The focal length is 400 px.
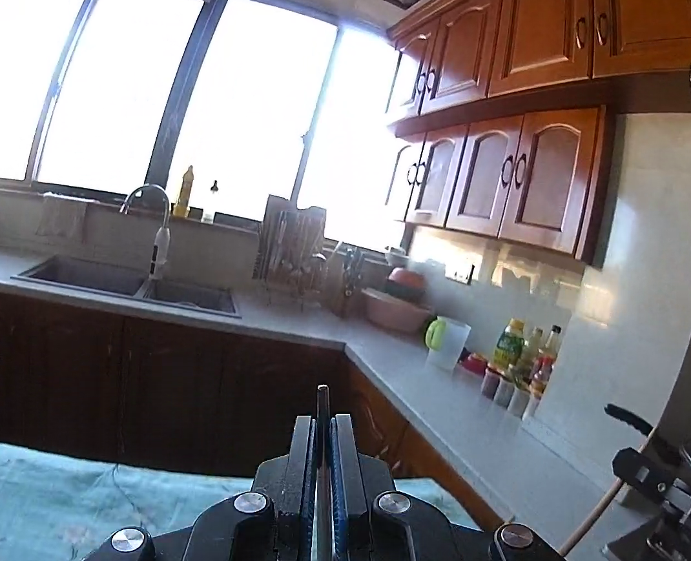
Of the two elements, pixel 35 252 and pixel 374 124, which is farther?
pixel 374 124

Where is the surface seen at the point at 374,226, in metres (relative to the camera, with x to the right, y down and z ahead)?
(0.150, -0.284, 2.074)

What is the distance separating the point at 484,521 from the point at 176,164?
178.8 cm

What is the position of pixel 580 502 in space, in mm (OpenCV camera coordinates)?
(475, 415, 592)

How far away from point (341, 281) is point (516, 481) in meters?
1.15

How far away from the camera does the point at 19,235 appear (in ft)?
4.21

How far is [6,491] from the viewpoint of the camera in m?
0.31

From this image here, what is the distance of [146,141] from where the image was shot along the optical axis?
1621 millimetres

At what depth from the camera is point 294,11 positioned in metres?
1.71

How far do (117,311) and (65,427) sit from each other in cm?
46.5

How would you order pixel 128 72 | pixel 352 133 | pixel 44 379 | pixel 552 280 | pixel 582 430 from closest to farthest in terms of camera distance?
pixel 582 430, pixel 44 379, pixel 552 280, pixel 128 72, pixel 352 133

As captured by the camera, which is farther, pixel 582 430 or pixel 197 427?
pixel 197 427

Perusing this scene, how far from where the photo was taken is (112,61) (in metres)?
1.48

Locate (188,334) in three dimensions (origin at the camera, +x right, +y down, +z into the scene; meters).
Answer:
(-0.471, 0.155, 1.129)

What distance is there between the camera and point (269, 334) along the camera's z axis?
1219 mm

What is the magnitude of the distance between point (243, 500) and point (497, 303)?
1.51m

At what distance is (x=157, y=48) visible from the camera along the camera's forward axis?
1.54 meters

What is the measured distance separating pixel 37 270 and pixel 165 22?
1333 millimetres

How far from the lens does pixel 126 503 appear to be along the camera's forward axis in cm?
39.9

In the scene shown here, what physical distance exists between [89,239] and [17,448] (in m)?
1.25

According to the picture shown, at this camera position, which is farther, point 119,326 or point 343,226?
point 343,226

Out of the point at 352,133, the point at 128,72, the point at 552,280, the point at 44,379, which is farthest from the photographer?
the point at 352,133

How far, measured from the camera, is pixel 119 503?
1.294ft
